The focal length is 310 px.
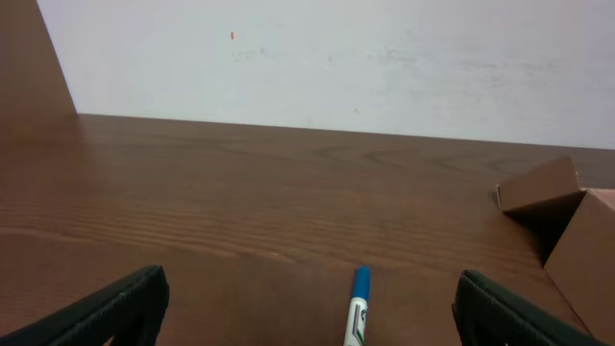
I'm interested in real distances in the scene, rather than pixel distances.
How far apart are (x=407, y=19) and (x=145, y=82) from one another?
511mm

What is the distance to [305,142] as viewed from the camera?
0.572 metres

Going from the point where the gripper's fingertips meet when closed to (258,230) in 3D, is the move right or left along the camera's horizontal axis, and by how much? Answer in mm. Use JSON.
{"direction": "left", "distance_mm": 59}

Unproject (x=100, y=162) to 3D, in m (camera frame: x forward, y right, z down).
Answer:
(0.491, -0.333, -0.017)

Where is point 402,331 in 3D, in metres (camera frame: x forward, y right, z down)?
(0.264, 0.078, 0.134)

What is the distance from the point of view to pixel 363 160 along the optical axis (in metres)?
0.520

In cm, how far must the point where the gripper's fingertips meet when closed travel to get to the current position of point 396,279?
24.5

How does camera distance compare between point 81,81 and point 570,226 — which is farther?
point 81,81

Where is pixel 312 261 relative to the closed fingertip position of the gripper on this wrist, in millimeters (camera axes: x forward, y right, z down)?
(233, 4, 59)

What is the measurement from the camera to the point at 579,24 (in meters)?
0.484

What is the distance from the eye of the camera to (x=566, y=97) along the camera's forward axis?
54.0cm

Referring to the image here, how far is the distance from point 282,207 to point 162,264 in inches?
6.06

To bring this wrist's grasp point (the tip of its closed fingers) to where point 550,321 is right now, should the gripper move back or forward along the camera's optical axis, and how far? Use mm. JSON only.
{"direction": "back", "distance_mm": 32}

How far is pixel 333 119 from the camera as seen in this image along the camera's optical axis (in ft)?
2.014

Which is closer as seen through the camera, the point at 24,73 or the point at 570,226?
the point at 570,226

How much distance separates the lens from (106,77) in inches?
24.85

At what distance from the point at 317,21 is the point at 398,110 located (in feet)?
0.706

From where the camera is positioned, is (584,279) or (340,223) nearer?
(584,279)

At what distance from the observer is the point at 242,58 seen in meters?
0.577

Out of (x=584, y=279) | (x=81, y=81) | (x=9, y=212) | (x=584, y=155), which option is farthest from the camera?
(x=81, y=81)

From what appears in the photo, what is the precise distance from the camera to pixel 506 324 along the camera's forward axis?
7.0 cm

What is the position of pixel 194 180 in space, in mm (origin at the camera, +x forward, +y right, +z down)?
(458, -169, 9)

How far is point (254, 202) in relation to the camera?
41.5 centimetres

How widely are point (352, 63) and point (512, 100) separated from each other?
0.295m

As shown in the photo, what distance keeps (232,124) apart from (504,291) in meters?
0.613

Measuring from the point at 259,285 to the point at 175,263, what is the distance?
0.308ft

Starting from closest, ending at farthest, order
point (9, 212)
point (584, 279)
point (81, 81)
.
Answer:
1. point (584, 279)
2. point (9, 212)
3. point (81, 81)
